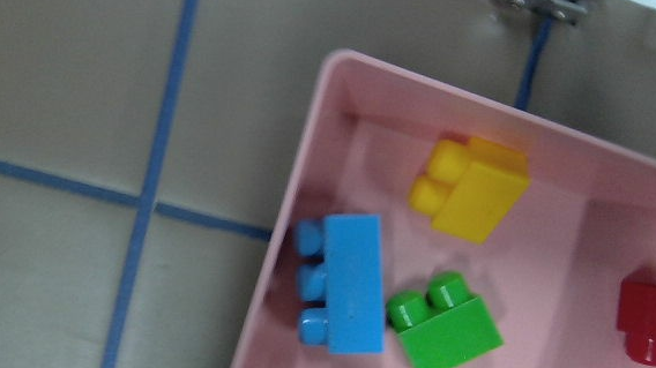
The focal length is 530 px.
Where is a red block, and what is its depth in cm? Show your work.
Pixel: (640, 305)
Opposite edges: (639, 270), (639, 361)
Apparent size = 361 − 270 = 91 px
Physical size ≈ 7.1 cm
Depth = focal length × physical size / apparent size = 530 × 7.1 / 91 = 41.4 cm
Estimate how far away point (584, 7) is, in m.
0.396
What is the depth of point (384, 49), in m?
0.404
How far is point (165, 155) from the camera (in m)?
0.406
